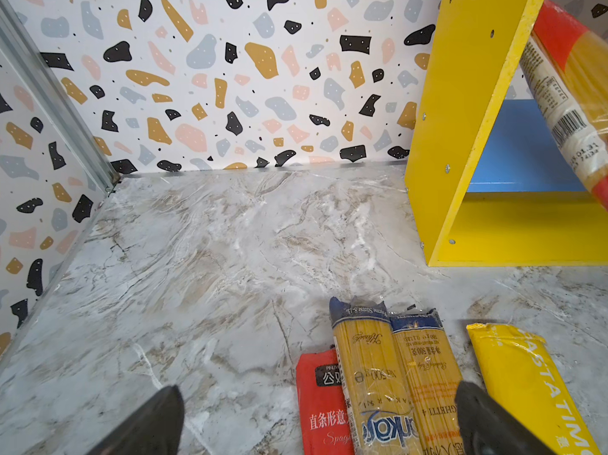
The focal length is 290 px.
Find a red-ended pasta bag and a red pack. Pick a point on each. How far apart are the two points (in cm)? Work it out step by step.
Red-ended pasta bag: pixel (594, 92), depth ≈ 25.0 cm
Red pack: pixel (322, 406), depth ≈ 28.4 cm
Offset across the image ≈ 36.4 cm
Depth offset = 28.4 − 25.0 = 3.4 cm
Distance = √(offset across the image² + depth offset²) = √(36.4² + 3.4²) = 36.6 cm
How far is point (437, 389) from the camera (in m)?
0.294
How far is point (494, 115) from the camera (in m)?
0.266
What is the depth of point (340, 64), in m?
0.502
